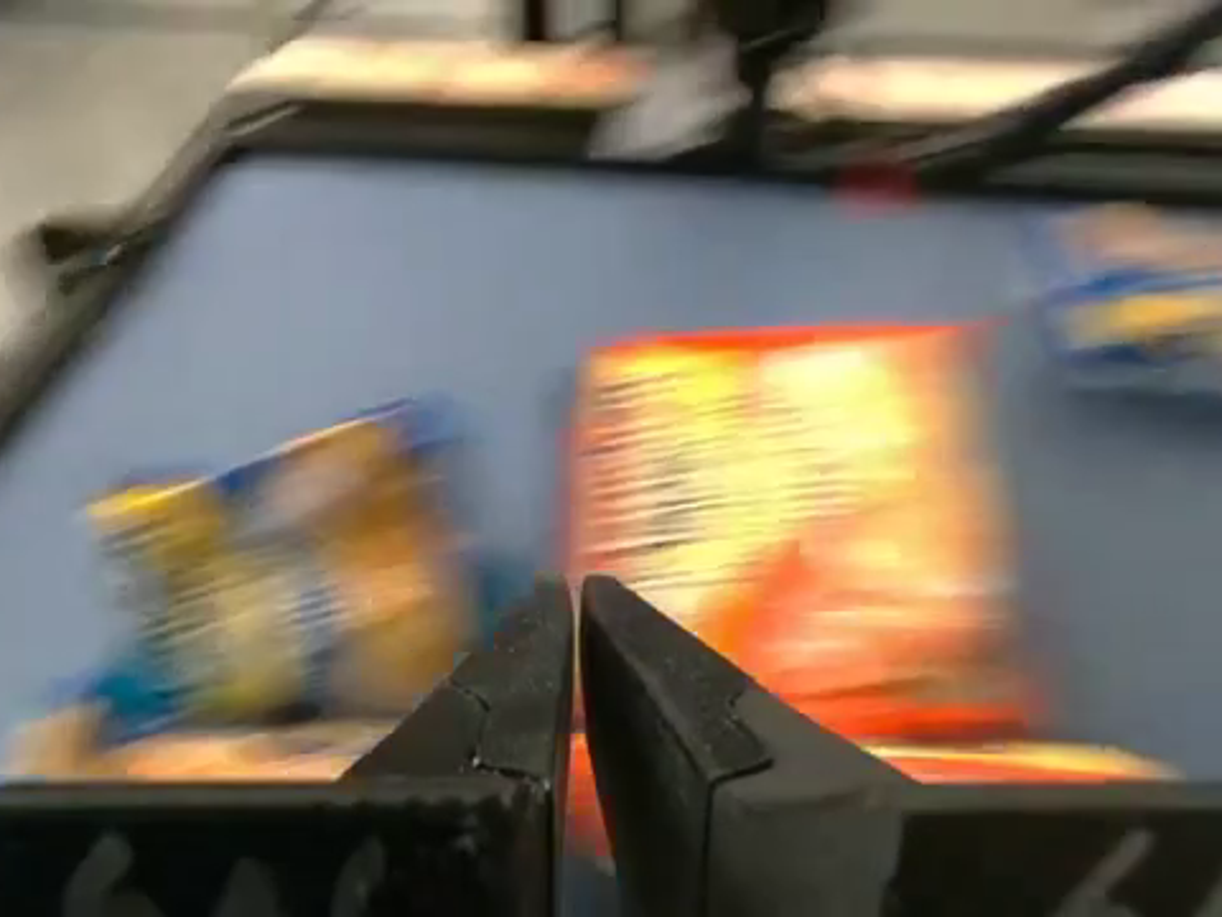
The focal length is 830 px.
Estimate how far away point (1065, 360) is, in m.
0.413
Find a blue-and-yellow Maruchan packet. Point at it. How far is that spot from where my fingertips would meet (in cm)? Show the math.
Where the fingertips would meet: pixel (577, 610), depth ≈ 11.0 cm
Blue-and-yellow Maruchan packet: pixel (286, 559), depth ≈ 26.2 cm
Ahead = object depth − fingertip depth = 26.2 − 11.0 = 15.2 cm
Right of the fingertips ≈ -7.8 cm
Down from the fingertips ≈ 1.0 cm
Straight-line distance = √(ahead² + right² + down²) = √(15.2² + (-7.8)² + 1.0²) = 17.1 cm
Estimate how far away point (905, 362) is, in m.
0.262
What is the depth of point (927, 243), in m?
0.478
